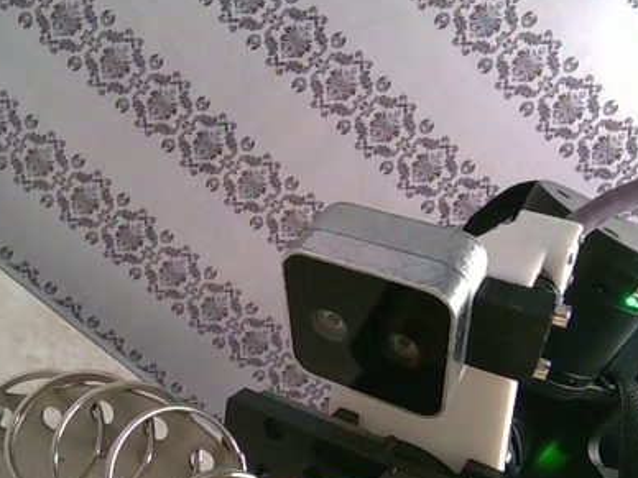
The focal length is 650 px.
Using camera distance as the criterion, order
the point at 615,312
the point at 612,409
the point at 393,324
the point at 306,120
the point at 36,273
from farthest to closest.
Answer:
the point at 36,273
the point at 306,120
the point at 612,409
the point at 615,312
the point at 393,324

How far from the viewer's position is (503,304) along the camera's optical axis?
14.1 centimetres

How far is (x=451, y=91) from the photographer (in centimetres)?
64.5

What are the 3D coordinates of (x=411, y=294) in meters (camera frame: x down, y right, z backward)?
(0.012, 0.020, -0.137)

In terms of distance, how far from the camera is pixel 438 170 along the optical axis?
665 millimetres

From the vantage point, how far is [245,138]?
2.164 ft

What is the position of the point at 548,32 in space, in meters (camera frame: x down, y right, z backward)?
(-0.196, 0.218, -0.631)

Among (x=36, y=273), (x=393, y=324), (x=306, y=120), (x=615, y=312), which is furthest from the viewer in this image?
(x=36, y=273)

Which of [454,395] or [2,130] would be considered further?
[2,130]

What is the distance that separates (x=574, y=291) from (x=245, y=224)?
49.7 centimetres

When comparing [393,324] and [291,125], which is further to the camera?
[291,125]

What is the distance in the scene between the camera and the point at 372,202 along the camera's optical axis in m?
0.67

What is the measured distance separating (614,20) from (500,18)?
0.351ft

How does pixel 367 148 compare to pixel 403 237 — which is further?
pixel 367 148

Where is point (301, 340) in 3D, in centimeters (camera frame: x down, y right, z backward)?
(2.6, -0.4, -16.5)

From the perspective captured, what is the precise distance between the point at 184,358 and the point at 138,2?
373 mm

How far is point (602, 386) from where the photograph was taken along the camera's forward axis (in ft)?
0.77

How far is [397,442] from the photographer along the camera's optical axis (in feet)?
0.58

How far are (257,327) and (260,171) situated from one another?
6.79 inches

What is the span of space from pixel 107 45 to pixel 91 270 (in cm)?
23.4

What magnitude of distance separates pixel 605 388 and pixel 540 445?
33 millimetres

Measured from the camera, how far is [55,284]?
70.1cm

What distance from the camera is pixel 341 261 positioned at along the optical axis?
14.2cm
